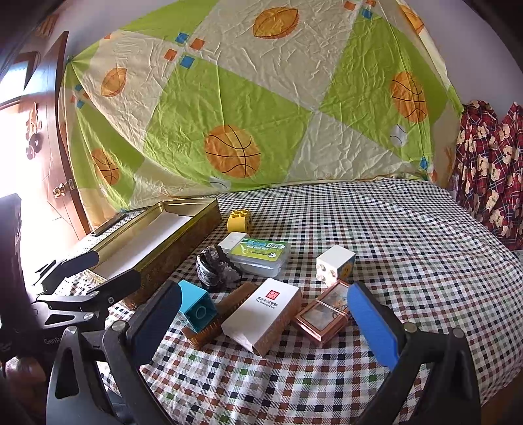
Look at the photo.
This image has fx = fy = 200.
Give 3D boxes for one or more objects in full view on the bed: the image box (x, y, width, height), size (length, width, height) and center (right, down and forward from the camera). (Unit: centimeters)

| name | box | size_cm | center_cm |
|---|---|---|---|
| white cardboard box | [222, 278, 80, 79] | [7.6, 4.2, 2.7] | [0.4, 10.2, 17.4] |

